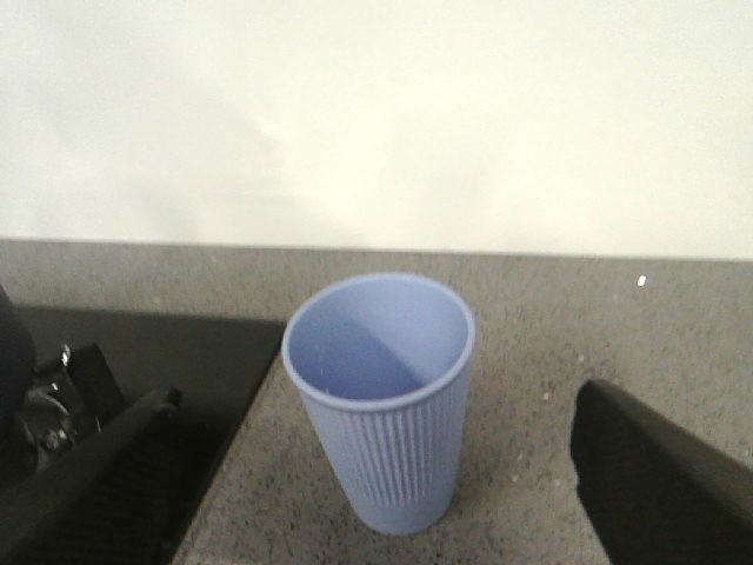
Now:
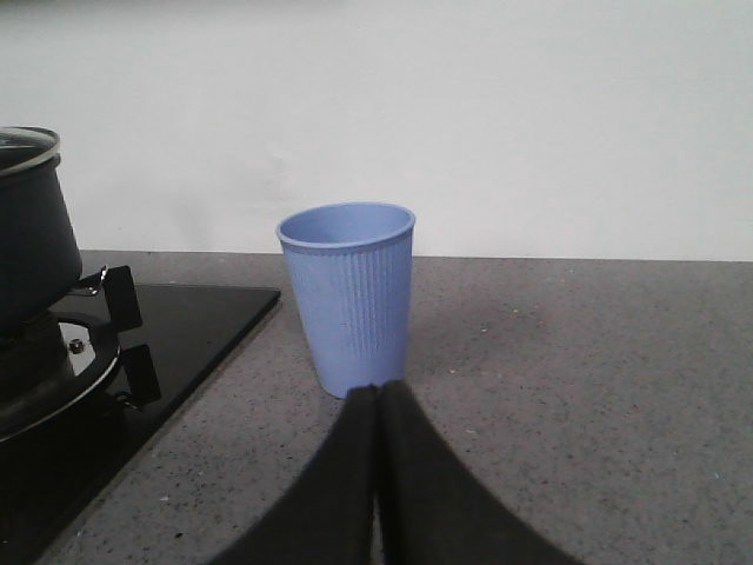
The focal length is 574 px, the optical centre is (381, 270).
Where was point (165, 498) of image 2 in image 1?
out of view
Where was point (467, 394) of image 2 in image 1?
[539, 527]
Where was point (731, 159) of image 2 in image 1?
out of view
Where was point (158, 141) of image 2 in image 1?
[116, 118]
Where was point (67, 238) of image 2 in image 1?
[7, 335]
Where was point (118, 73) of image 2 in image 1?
[50, 33]
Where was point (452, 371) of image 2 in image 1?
[514, 477]
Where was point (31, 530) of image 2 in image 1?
out of view
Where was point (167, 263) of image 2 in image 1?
[149, 264]
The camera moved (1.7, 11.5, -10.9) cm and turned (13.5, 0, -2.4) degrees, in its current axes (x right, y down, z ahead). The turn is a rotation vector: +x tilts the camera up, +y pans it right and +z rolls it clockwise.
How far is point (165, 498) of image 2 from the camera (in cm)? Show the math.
Same point in image 1: out of view, so can't triangulate
Estimated depth: about 29.3 cm
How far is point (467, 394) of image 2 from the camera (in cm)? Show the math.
Same point in image 1: (539, 527)
Lens distortion: small
Corrected for the turn = (539, 527) rotated by (-13.5, 0, 2.4) degrees = (548, 720)
Parallax in y = 720 - 394 = 326 px
Pixels from centre = 720 - 270 = 450 px
Depth = (focal length * move down - pixels from centre * move ahead) / parallax = (574 * 11.5 - 450 * (-10.9)) / 326 = (6601 - (-4905)) / 326 = 11506 / 326 = 35.3 cm
